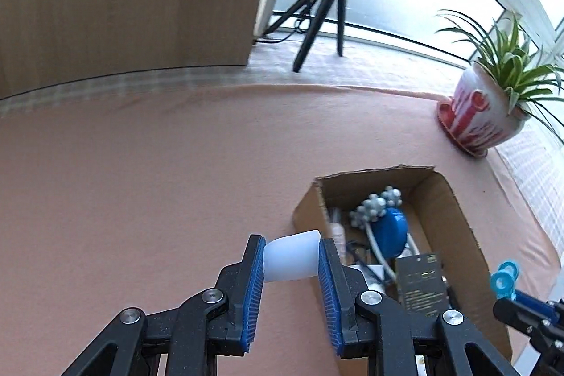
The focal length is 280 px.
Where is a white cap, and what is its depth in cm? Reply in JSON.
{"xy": [292, 260], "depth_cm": 11.7}
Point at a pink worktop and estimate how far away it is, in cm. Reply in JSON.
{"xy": [112, 202], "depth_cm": 21.6}
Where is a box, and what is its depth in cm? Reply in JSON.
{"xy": [459, 216], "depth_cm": 26.0}
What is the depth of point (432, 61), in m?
0.711
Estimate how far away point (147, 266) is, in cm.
19.8
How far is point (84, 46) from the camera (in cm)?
25.4
